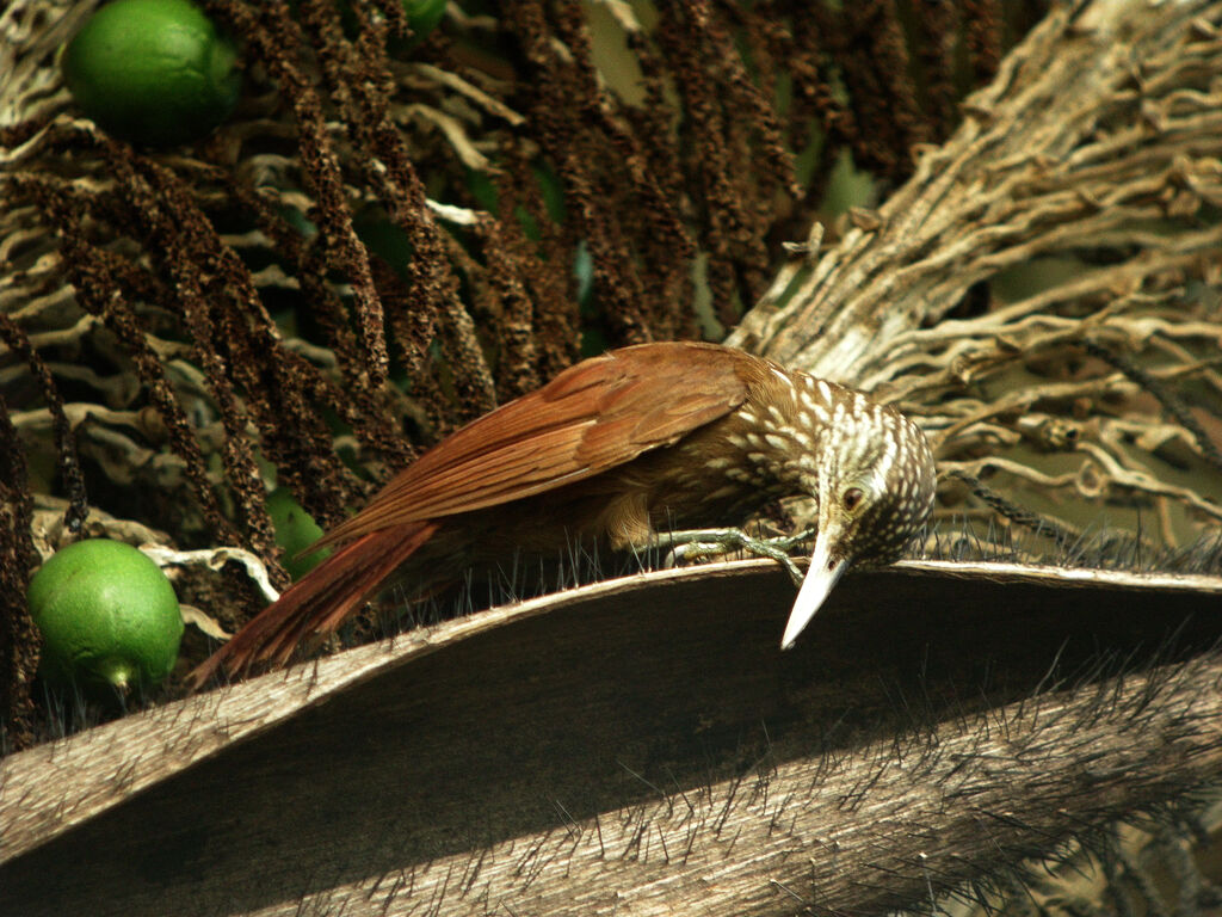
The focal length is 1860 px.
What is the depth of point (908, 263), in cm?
51.7
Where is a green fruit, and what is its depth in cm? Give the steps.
Location: (105, 616)
Opposite edges: (48, 560), (165, 676)
Apparent size = √((165 − 48)² + (676 − 560)²) = 165 px
True size ≈ 3.6 cm
Depth = focal length × true size / apparent size = 1860 × 3.6 / 165 = 40.6 cm
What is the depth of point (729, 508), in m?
0.436
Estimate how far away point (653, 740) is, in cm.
38.5
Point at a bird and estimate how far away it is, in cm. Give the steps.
Location: (622, 481)
Opposite edges: (189, 677), (909, 420)
Apparent size = √((909 − 189)² + (677 − 420)²) = 764 px
True size ≈ 17.0 cm
Depth = focal length × true size / apparent size = 1860 × 17.0 / 764 = 41.4 cm
